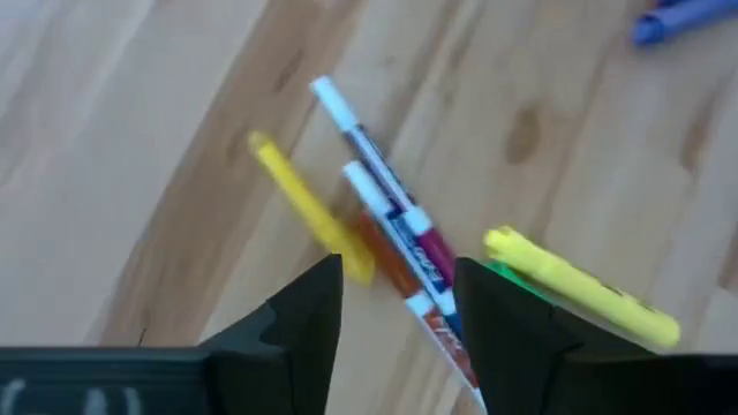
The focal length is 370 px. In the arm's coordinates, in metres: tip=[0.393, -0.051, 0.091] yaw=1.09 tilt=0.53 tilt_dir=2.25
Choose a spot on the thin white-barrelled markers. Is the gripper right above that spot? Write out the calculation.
Thin white-barrelled markers: at (398, 236)
Going straight down, the gripper lands at: (357, 270)
Error right in the image ≈ 0.019 m
Error up in the image ≈ 0.017 m
Image right, in the arm's axes = (cos(yaw), sin(yaw)) = (cos(1.09), sin(1.09)) = (0.462, 0.887)
Image up, in the arm's axes = (-sin(yaw), cos(yaw)) = (-0.887, 0.462)
Move = error right × image right + error up × image up = 0.019 × (0.462, 0.887) + 0.017 × (-0.887, 0.462) = (-0.006, 0.025) m
Target = tip + move = (0.393, -0.051) + (-0.006, 0.025) = (0.387, -0.026) m
Distance to move = √((-0.006)² + 0.025²) = 0.026 m
Lined up (within 0.02 m)? 0.026 ≥ 0.02, so no
